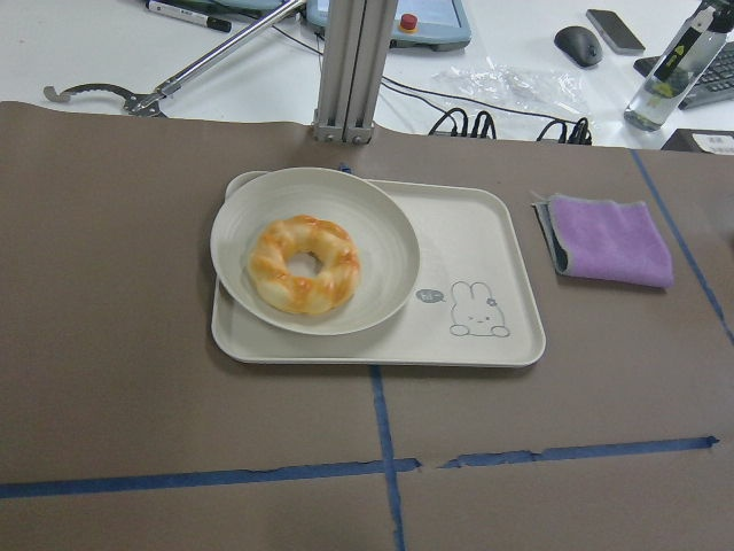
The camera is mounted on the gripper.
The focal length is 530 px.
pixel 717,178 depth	72.8 cm
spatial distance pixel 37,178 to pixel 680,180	76.7 cm
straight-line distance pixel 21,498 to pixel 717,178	85.5 cm
